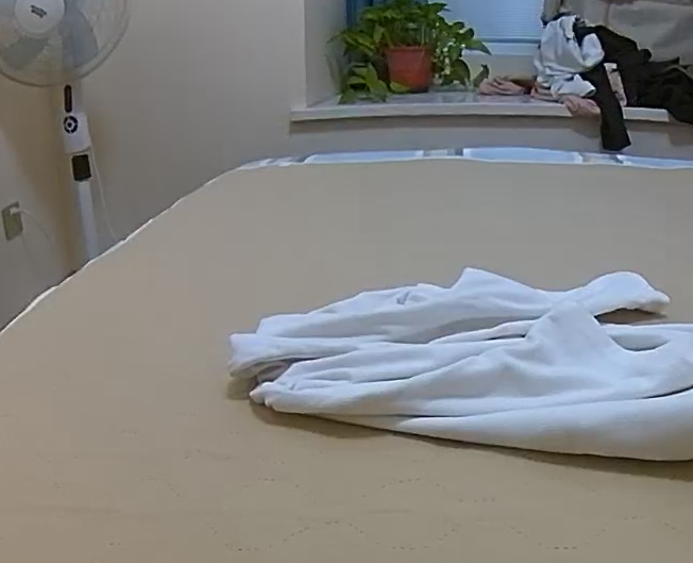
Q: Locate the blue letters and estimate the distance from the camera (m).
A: No blue letters in this image.
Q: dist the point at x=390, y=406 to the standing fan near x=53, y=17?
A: 1.73 meters.
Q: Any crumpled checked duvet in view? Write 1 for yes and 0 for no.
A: 0
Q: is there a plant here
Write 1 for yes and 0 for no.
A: 1
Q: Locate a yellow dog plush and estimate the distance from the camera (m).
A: Yellow dog plush not visible.
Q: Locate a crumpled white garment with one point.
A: x=601, y=390
